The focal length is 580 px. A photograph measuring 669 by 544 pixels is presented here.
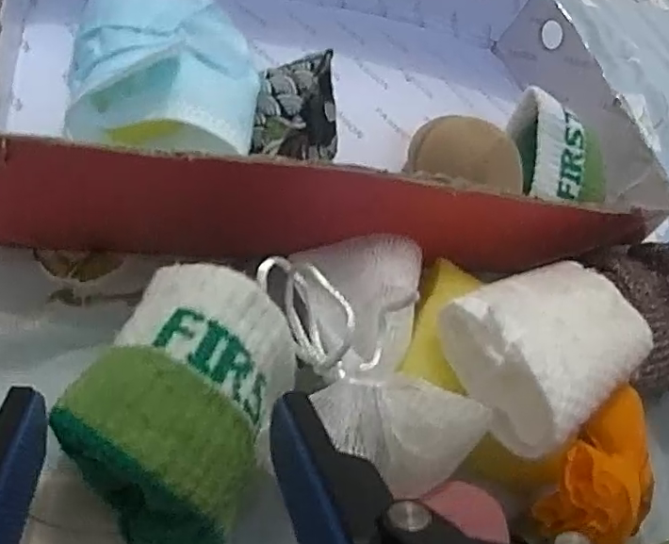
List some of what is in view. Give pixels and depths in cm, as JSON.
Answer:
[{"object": "green wristband", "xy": [177, 413], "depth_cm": 10.5}, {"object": "box", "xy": [271, 204], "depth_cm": 15.5}, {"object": "mask", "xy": [159, 63], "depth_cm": 16.3}]

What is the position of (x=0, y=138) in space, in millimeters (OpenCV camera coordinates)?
(-75, -31, 114)

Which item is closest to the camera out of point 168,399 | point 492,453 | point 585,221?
point 168,399

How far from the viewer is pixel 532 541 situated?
6.29 inches

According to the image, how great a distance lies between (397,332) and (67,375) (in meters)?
0.087

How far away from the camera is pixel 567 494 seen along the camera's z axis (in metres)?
0.149

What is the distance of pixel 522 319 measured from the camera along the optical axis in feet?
0.484

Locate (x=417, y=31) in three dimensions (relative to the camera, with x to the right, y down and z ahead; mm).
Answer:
(55, -135, 314)

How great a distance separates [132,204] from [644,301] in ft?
0.641

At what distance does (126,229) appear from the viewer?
0.152 m

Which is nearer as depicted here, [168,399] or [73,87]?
[168,399]

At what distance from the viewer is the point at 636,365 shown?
175 millimetres

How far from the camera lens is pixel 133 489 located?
110mm

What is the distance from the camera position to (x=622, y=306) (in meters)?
0.182

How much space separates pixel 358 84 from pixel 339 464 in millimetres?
200

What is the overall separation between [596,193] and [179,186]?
190 mm

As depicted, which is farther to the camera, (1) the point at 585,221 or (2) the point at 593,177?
(2) the point at 593,177

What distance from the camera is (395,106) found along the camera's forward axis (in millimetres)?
258
